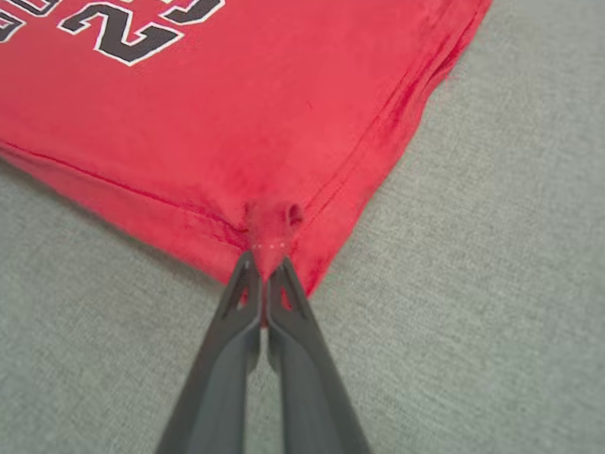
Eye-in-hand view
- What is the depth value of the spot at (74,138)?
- Approx. 6.7 inches
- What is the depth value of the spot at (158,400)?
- Approx. 5.8 inches
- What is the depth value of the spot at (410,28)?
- Approx. 8.5 inches
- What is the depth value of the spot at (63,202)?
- Approx. 6.9 inches
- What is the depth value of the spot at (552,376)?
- Approx. 6.2 inches
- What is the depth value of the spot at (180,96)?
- Approx. 7.4 inches
